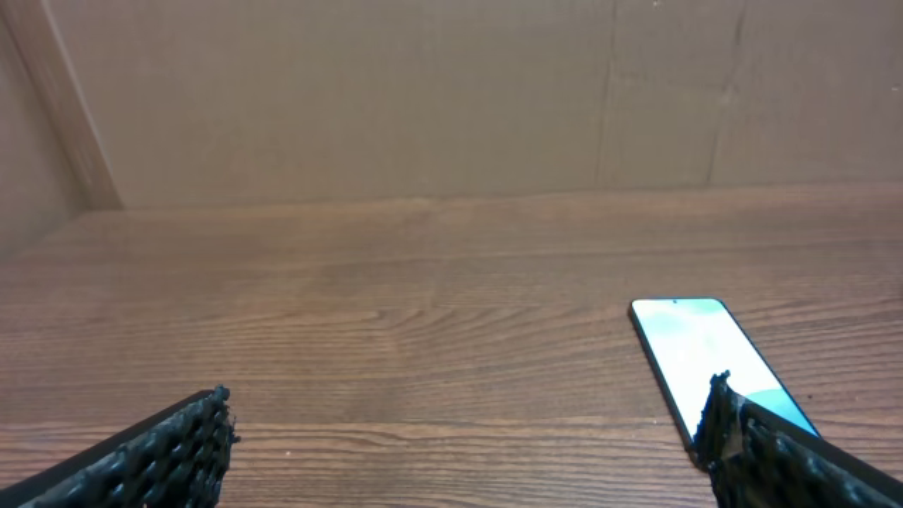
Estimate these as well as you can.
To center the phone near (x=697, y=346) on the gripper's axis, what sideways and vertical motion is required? Move the gripper 0.180 m right and 0.135 m down.
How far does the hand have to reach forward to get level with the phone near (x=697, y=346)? 0.200 m forward.
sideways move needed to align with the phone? Something like 0.180 m right.
